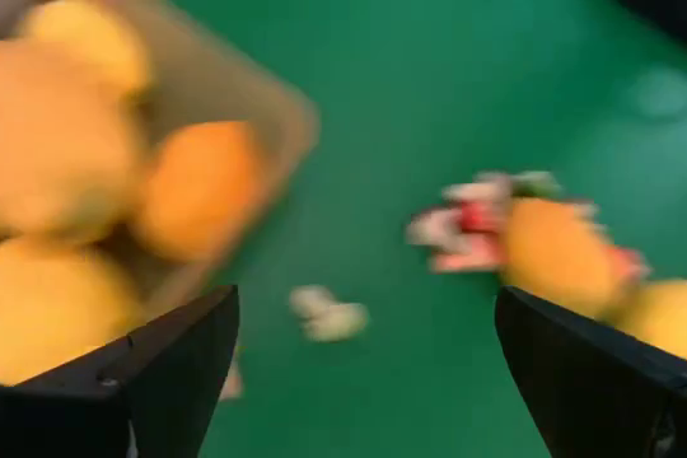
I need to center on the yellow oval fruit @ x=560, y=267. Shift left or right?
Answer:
Right, as far as I can tell.
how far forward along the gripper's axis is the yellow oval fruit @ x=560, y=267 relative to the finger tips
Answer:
The yellow oval fruit @ x=560, y=267 is 0.109 metres ahead.
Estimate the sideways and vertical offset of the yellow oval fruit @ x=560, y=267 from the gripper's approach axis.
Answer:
You'd move 0.114 metres right and 0.039 metres down.
